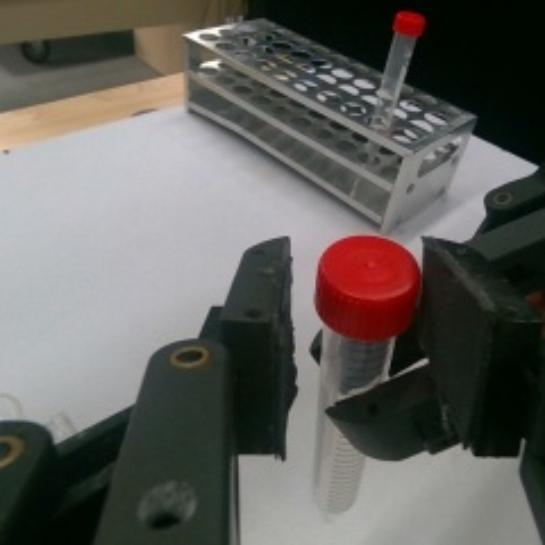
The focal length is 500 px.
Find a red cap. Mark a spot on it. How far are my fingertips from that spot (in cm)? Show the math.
Where the fingertips would meet: pixel (349, 281), depth ≈ 11.2 cm
Red cap: pixel (369, 271), depth ≈ 10.7 cm
Ahead = object depth - fingertip depth = 10.7 - 11.2 = -0.5 cm
Right of the fingertips ≈ 0.4 cm
Down from the fingertips ≈ -0.2 cm
Distance = sqrt(ahead^2 + right^2 + down^2) = sqrt((-0.5)^2 + 0.4^2 + (-0.2)^2) = 0.7 cm
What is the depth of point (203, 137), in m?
0.45
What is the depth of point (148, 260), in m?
0.33
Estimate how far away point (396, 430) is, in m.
0.12
